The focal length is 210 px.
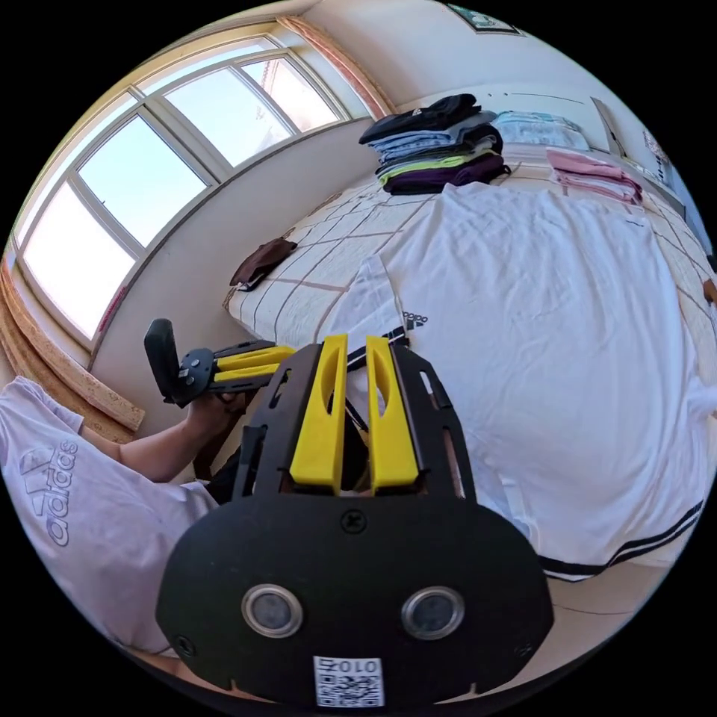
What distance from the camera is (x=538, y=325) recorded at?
176mm

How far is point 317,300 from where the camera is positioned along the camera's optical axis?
1.404 ft

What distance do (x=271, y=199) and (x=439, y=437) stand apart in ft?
5.075

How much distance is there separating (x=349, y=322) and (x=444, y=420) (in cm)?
28.2

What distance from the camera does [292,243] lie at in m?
0.751

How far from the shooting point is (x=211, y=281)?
988mm

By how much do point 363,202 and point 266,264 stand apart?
47.0 cm

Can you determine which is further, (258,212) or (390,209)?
(258,212)

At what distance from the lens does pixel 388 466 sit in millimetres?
63

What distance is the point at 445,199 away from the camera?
0.421 metres

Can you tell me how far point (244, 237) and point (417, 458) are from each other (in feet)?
4.698

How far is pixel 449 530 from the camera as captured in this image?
4.2 centimetres

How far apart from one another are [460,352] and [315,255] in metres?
0.564

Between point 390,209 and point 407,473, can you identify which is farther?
point 390,209

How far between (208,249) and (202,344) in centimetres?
56.3

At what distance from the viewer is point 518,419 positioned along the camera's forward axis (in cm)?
16.0

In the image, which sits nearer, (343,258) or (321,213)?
(343,258)

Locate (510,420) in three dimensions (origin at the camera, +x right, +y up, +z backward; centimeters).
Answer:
(14.1, -5.0, -16.4)

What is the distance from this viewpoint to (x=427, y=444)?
0.223 feet

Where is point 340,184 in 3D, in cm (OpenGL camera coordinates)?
(-14.7, 133.2, -119.6)

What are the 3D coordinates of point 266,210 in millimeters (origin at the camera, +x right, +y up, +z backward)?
(-585, 971, -1022)

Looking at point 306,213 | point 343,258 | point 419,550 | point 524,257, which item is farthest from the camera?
point 306,213

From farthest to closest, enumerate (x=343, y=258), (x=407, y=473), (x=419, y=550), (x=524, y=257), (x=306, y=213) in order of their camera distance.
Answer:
(x=306, y=213) > (x=343, y=258) > (x=524, y=257) > (x=407, y=473) > (x=419, y=550)
